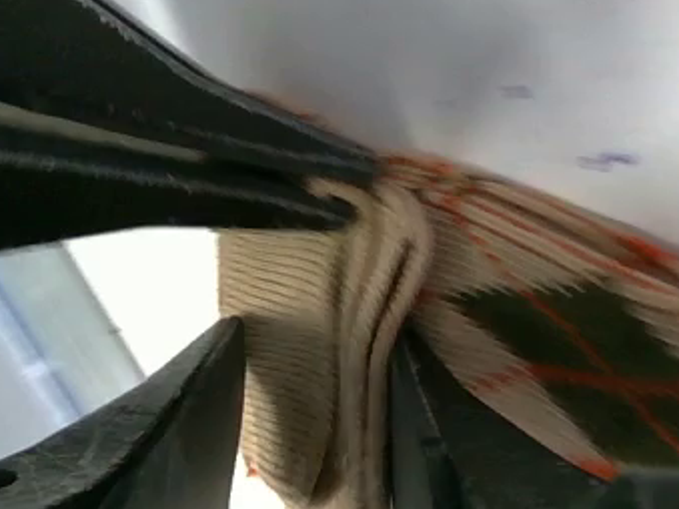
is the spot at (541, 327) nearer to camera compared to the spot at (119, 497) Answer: Nope
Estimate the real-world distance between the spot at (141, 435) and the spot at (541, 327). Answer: 60 mm
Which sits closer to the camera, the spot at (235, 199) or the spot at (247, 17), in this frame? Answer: The spot at (235, 199)
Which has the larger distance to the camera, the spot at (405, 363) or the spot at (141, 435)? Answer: The spot at (405, 363)
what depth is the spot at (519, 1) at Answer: 105 mm
